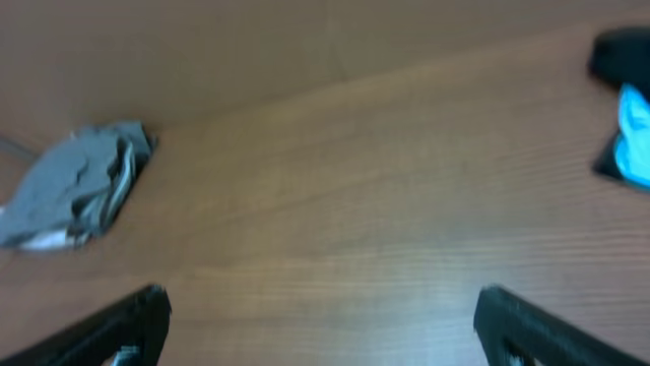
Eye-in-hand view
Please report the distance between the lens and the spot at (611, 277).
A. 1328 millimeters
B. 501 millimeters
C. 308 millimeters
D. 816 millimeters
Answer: C.
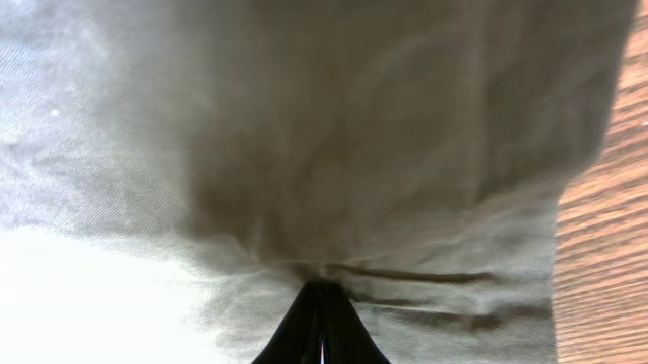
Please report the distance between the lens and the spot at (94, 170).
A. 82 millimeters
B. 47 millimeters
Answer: A.
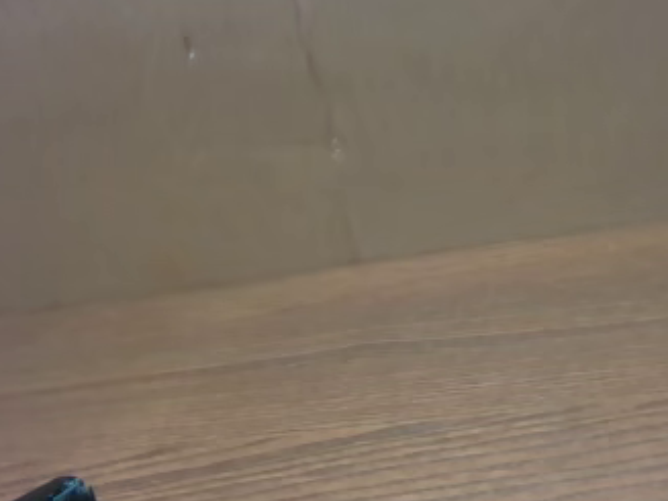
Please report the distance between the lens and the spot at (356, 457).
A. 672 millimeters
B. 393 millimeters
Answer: B.
